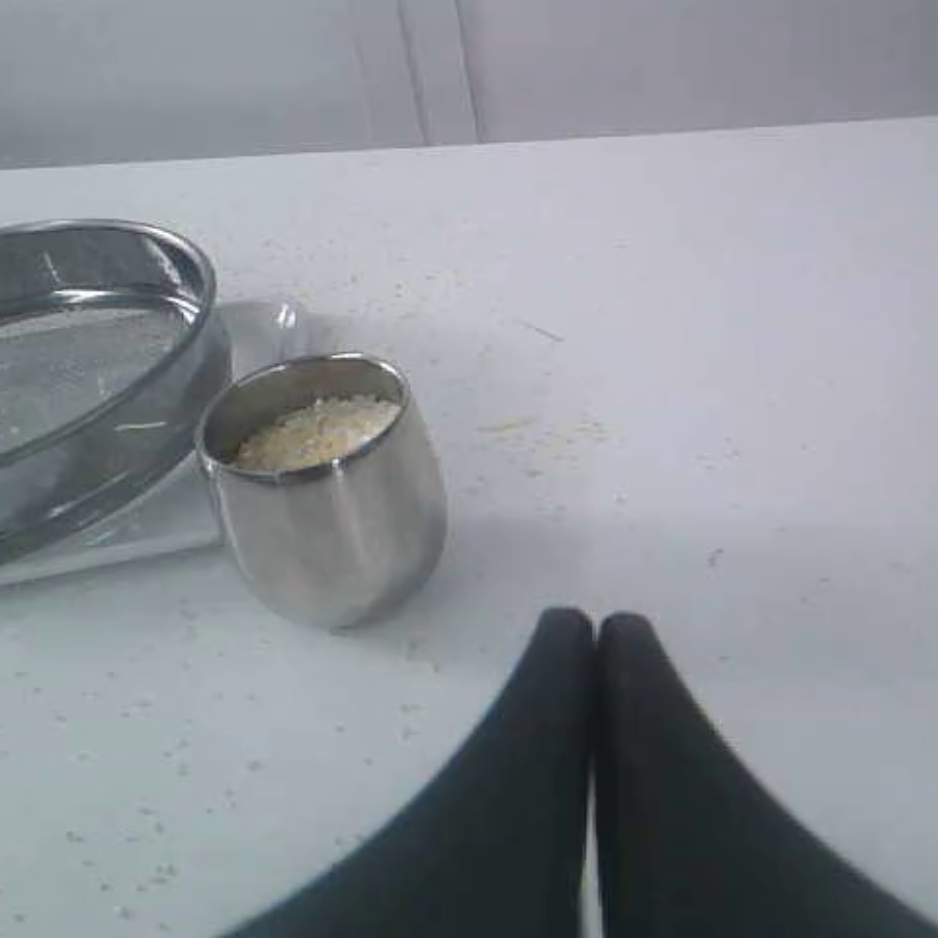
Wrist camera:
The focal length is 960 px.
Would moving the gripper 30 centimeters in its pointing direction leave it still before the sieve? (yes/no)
Yes.
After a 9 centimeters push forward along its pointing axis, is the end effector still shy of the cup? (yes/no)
Yes.
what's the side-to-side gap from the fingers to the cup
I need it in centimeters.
Left 7.7 centimeters.
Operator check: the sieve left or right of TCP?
Left.
